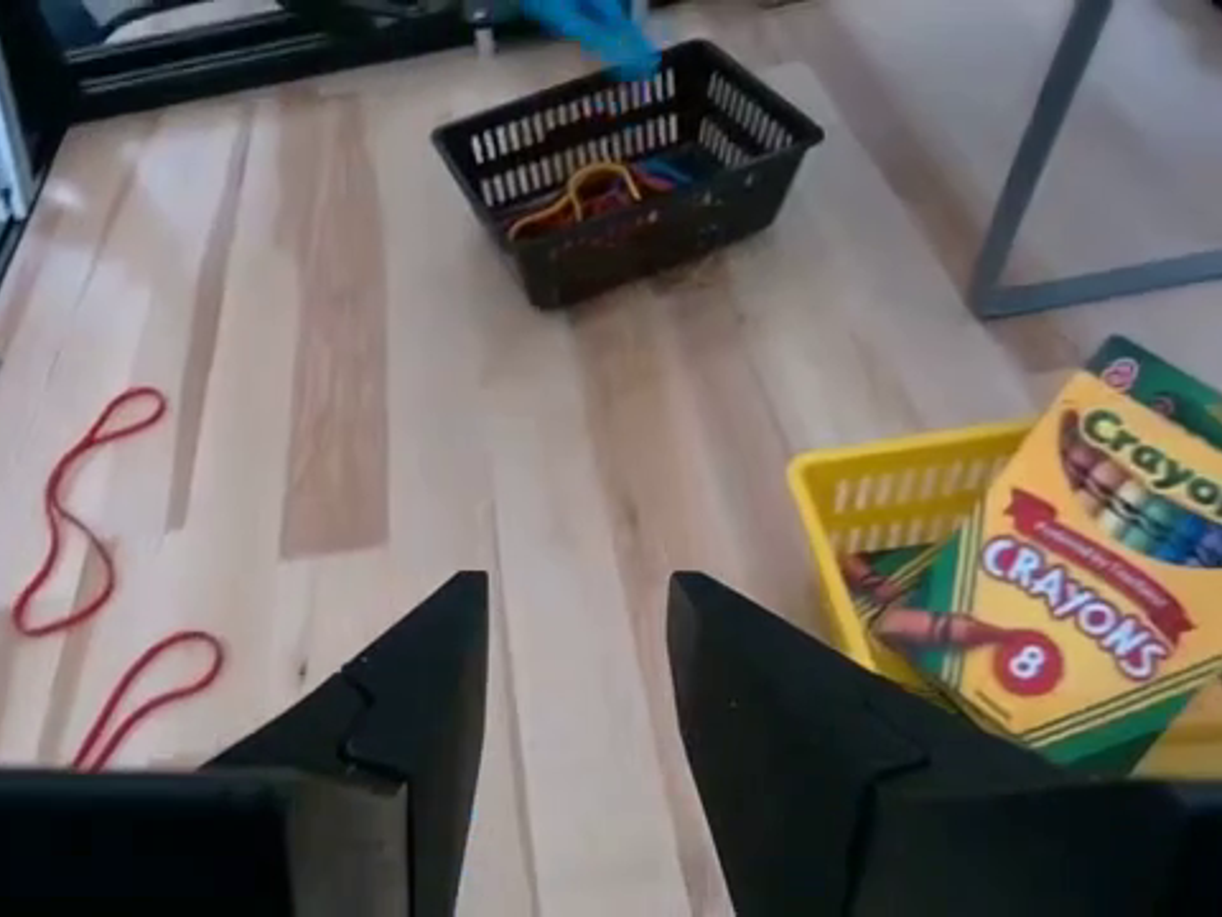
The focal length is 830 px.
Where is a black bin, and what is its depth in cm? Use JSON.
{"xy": [698, 115], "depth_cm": 44.4}
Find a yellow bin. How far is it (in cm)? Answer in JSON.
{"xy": [887, 495], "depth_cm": 26.9}
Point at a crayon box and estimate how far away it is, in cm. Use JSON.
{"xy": [1113, 574], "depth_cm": 22.3}
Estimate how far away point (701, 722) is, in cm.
9.1
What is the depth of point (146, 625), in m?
0.33
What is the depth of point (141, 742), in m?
0.30
